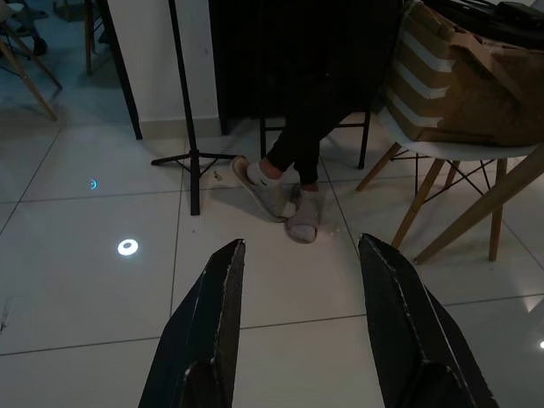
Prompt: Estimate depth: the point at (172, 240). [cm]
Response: In camera coordinates, the point at (172, 240) has a depth of 106.4 centimeters.

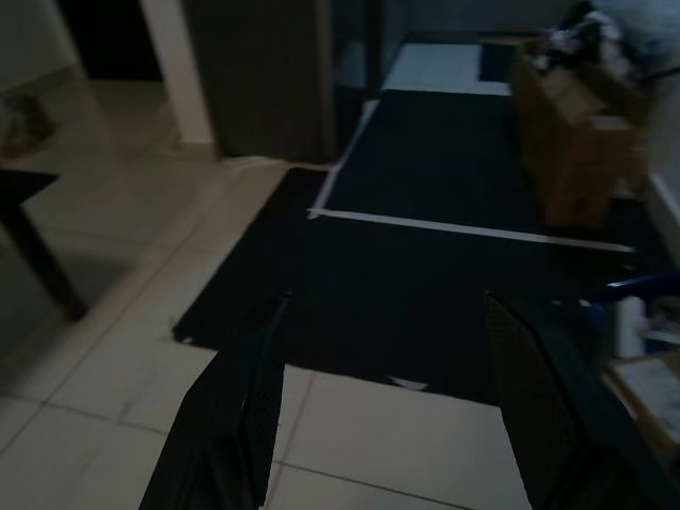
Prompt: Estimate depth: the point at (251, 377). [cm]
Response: In camera coordinates, the point at (251, 377) has a depth of 7.4 centimeters.

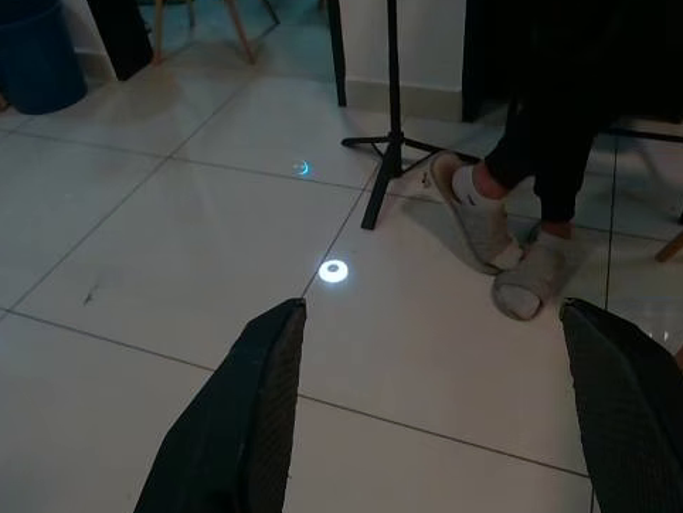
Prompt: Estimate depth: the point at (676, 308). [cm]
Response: In camera coordinates, the point at (676, 308) has a depth of 97.2 centimeters.

